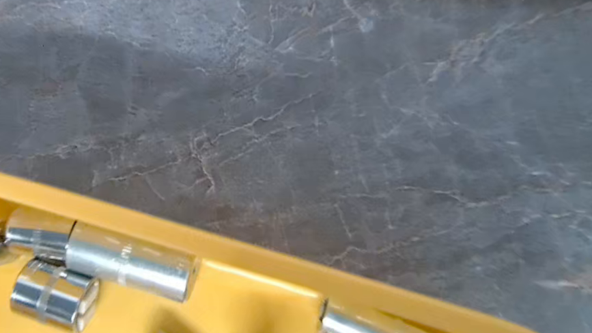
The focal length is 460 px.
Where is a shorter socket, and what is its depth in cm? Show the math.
Pixel: (54, 295)
Endpoints: (15, 281), (95, 309)
Apparent size = √((95 − 15)² + (309 − 281)²) = 85 px
Actual size ≈ 3.0 cm
Distance = focal length × actual size ÷ apparent size = 460 × 3.0 ÷ 85 = 16.2 cm
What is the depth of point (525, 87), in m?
0.178
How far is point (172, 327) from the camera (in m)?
0.174
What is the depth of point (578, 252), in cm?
17.0
